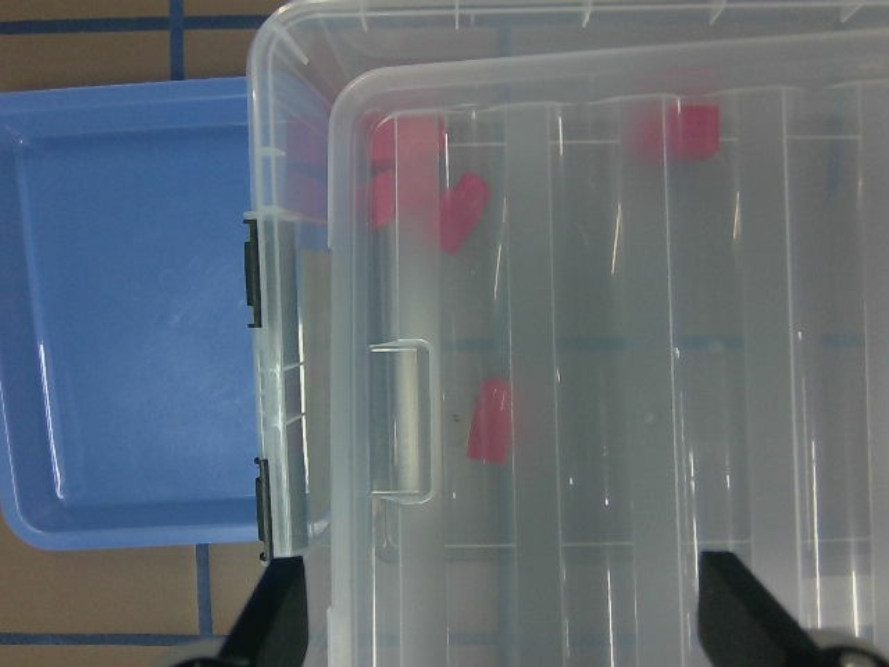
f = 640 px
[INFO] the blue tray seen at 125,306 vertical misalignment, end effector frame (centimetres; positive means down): -4.3
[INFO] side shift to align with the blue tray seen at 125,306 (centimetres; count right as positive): -25.7
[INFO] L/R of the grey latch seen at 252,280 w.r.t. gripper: left
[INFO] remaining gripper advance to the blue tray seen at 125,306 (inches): 12.9
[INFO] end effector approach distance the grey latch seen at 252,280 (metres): 0.165
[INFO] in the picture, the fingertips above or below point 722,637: above
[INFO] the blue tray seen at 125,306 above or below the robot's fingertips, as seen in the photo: above
